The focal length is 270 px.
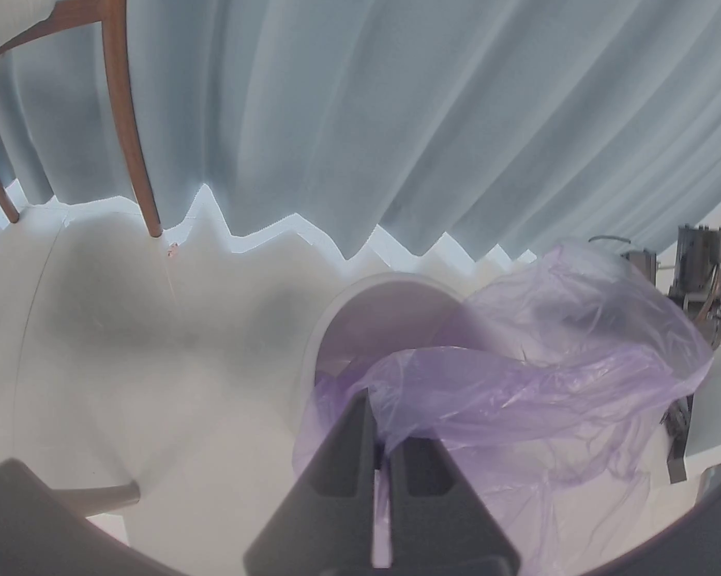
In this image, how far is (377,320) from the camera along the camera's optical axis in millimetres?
334

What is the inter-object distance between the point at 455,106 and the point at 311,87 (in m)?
0.242

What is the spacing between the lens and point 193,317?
1.303 ft

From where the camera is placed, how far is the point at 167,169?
32.9 centimetres

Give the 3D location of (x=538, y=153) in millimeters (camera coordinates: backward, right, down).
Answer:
(-442, 370, -271)

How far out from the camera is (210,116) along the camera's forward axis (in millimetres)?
353

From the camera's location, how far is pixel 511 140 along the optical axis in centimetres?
35.3

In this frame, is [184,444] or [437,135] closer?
[184,444]

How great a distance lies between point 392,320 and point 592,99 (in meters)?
0.552

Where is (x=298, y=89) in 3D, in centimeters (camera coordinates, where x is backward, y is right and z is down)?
(-28.5, -8.4, -25.2)

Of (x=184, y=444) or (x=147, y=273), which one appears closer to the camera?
(x=184, y=444)

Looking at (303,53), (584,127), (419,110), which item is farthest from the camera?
(584,127)

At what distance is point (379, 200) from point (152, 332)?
41.7cm

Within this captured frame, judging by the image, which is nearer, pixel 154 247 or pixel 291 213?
pixel 154 247

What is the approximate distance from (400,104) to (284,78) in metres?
0.155

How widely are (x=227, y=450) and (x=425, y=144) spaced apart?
1.666 feet

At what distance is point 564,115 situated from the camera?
365mm

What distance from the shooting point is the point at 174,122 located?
0.957 feet

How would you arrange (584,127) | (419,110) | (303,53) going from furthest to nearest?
(584,127) > (419,110) > (303,53)

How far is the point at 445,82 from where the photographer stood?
253 millimetres

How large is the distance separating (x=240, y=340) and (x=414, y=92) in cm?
44.4

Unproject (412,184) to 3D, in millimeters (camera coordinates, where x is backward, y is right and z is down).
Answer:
(-508, 105, -207)

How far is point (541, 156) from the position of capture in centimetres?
44.1
